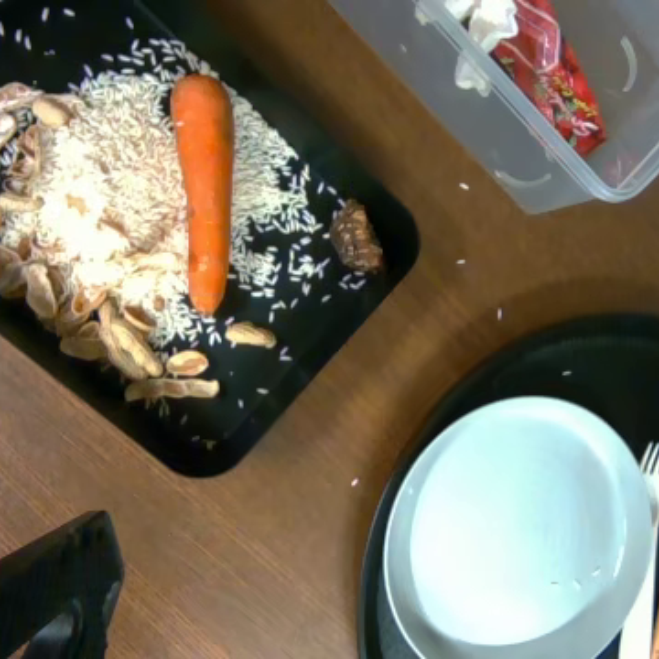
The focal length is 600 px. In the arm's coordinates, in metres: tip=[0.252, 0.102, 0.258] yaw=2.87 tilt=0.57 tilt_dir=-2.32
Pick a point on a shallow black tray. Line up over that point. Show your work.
Shallow black tray: pixel (301, 357)
Spot straight below the gripper: (285, 405)
Gap right in the picture ≈ 0.009 m
Gap up in the picture ≈ 0.027 m
Picture right, in the arm's axes = (cos(yaw), sin(yaw)) = (cos(2.87), sin(2.87)) = (-0.963, 0.268)
Picture up, in the arm's axes = (-sin(yaw), cos(yaw)) = (-0.268, -0.963)
Move = gap right · picture right + gap up · picture up = 0.009 · (-0.963, 0.268) + 0.027 · (-0.268, -0.963) = (-0.016, -0.024) m
Goal = tip + move = (0.252, 0.102) + (-0.016, -0.024) = (0.236, 0.078) m
Length of the move = √((-0.016)² + (-0.024)²) = 0.029 m
Lined up to begin with (within 0.02 m)? 0.029 ≥ 0.02, so no
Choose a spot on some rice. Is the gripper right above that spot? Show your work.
Rice: pixel (83, 183)
Spot straight below the gripper: (285, 405)
Gap right in the picture ≈ -0.108 m
Gap up in the picture ≈ 0.118 m
Picture right, in the arm's axes = (cos(yaw), sin(yaw)) = (cos(2.87), sin(2.87)) = (-0.963, 0.268)
Picture up, in the arm's axes = (-sin(yaw), cos(yaw)) = (-0.268, -0.963)
Move = gap right · picture right + gap up · picture up = -0.108 · (-0.963, 0.268) + 0.118 · (-0.268, -0.963) = (0.072, -0.143) m
Goal = tip + move = (0.252, 0.102) + (0.072, -0.143) = (0.324, -0.041) m
Length of the move = √(0.072² + (-0.143)²) = 0.160 m
Lined up (within 0.02 m)? 0.160 ≥ 0.02, so no
